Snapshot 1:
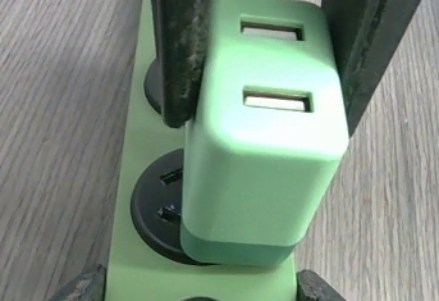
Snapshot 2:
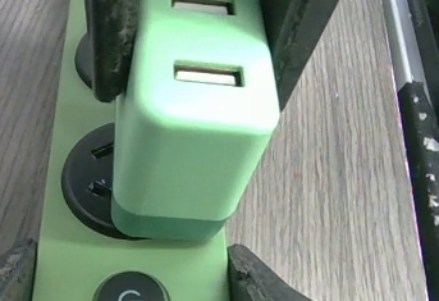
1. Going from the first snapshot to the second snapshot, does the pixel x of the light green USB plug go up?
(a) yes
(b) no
b
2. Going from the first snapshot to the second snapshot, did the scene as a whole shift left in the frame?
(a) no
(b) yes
b
